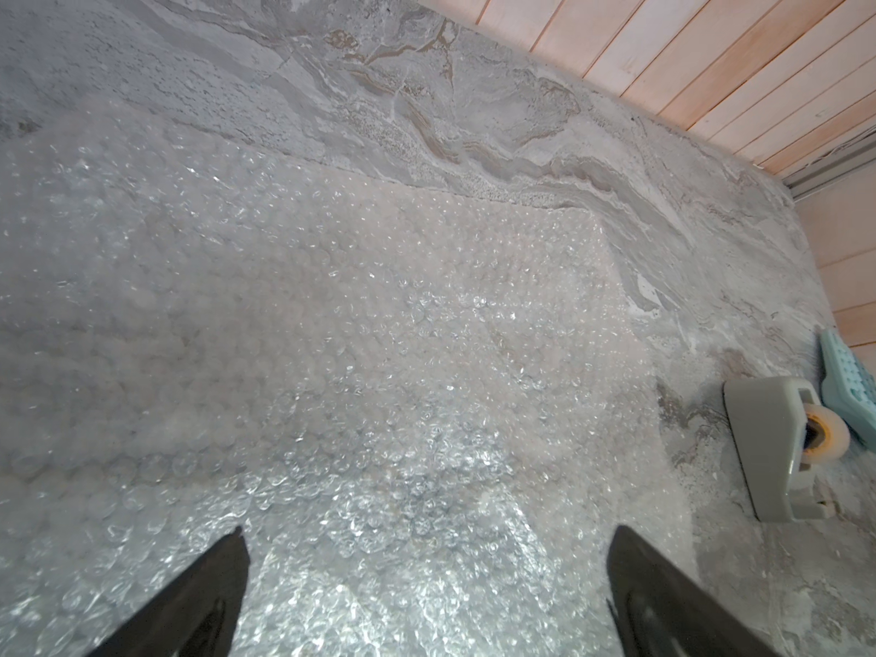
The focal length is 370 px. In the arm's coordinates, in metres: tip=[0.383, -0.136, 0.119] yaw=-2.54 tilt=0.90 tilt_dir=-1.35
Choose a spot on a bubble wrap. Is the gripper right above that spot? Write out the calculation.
Bubble wrap: pixel (305, 352)
Spot straight below the gripper: (339, 510)
Gap right in the image: about -0.025 m
Gap up in the image: about 0.074 m
Image right, in the arm's axes = (cos(yaw), sin(yaw)) = (cos(-2.54), sin(-2.54)) = (-0.824, -0.566)
Image up, in the arm's axes = (-sin(yaw), cos(yaw)) = (0.566, -0.824)
Move = gap right * image right + gap up * image up = -0.025 * (-0.824, -0.566) + 0.074 * (0.566, -0.824) = (0.062, -0.047) m
Goal = tip + move = (0.383, -0.136) + (0.062, -0.047) = (0.445, -0.183) m
Distance to move = sqrt(0.062^2 + (-0.047)^2) = 0.078 m
Lined up (within 0.02 m)? 0.078 >= 0.02, so no
